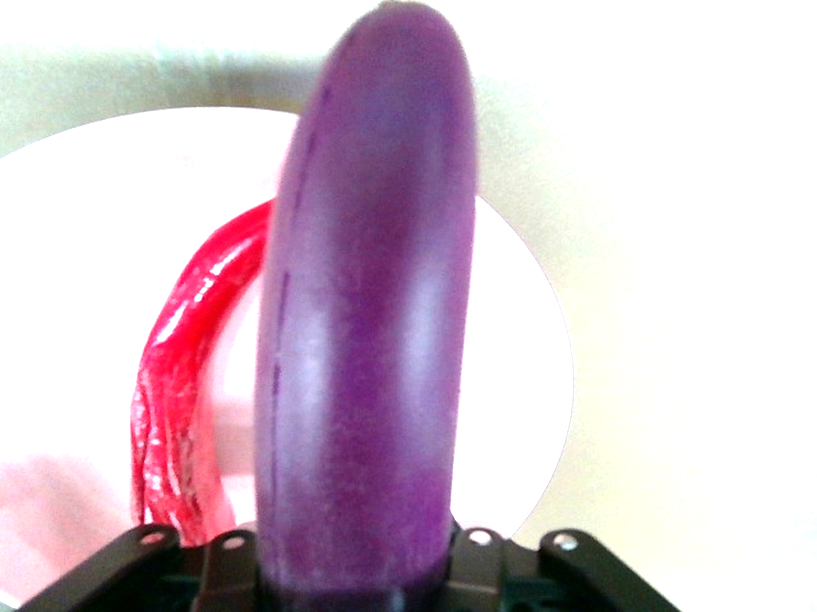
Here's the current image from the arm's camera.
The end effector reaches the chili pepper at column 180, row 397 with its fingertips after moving 6cm left, 4cm up and 1cm back.
